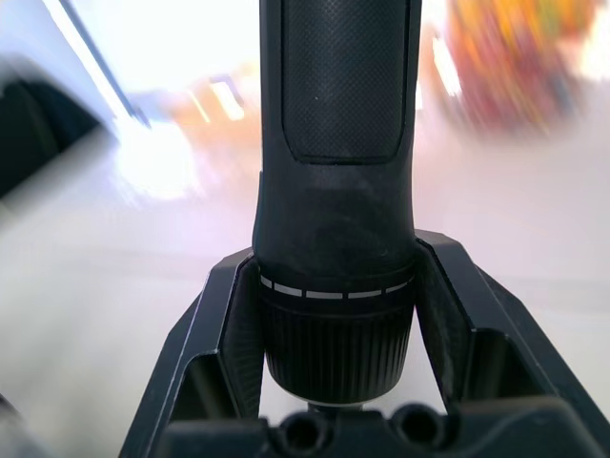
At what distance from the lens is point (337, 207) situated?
2.92 inches

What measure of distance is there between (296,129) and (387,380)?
0.061 m

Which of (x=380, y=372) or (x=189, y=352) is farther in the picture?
(x=380, y=372)

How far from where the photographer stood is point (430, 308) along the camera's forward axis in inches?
3.01

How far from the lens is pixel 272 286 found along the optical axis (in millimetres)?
81

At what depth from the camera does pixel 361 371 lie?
0.083 meters

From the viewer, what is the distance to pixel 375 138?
2.85 inches

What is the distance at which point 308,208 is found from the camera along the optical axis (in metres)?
0.075

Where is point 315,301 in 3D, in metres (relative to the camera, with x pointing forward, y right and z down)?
(0.077, 0.002, 0.015)

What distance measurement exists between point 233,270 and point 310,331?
0.068 ft

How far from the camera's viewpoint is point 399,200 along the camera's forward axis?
3.04 inches

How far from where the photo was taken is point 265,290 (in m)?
0.083

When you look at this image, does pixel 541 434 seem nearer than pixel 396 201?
Yes

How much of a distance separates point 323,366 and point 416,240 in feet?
0.115

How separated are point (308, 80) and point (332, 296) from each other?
0.043 m

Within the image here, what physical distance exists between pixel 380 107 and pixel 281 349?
0.057 metres

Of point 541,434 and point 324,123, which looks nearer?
point 541,434

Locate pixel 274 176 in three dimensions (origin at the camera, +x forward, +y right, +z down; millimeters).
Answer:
(76, -6, -11)

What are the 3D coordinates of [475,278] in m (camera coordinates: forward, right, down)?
(0.069, 0.032, 0.009)

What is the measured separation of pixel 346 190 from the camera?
0.242ft
